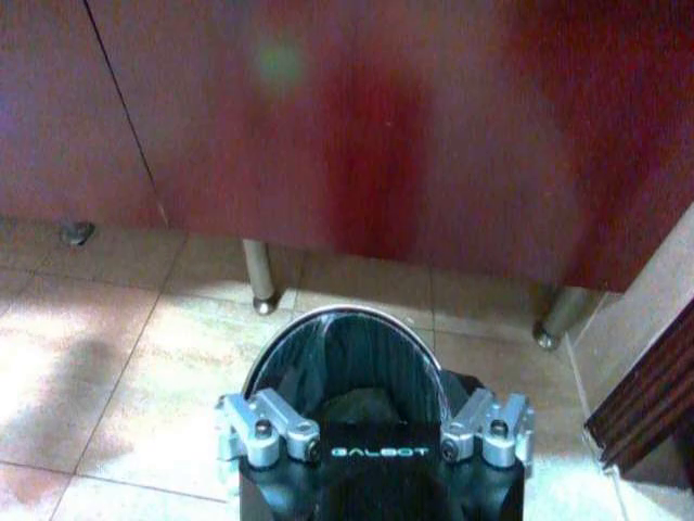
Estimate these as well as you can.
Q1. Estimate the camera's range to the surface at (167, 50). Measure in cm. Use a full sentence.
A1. From where the picture was taken, the surface at (167, 50) is about 42.9 cm away.

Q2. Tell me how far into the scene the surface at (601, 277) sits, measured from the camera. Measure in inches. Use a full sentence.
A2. The depth of the surface at (601, 277) is 22.2 in.

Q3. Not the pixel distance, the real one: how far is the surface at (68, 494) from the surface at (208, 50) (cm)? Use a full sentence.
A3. The vector from the surface at (68, 494) to the surface at (208, 50) has a length of 57.6 cm.

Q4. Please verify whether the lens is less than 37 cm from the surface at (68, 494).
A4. No.

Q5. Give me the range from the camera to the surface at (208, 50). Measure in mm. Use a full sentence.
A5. The z-distance from the camera to the surface at (208, 50) is 424 mm.

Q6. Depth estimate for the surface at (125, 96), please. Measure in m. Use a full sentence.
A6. The range from the camera to the surface at (125, 96) is 0.470 m.

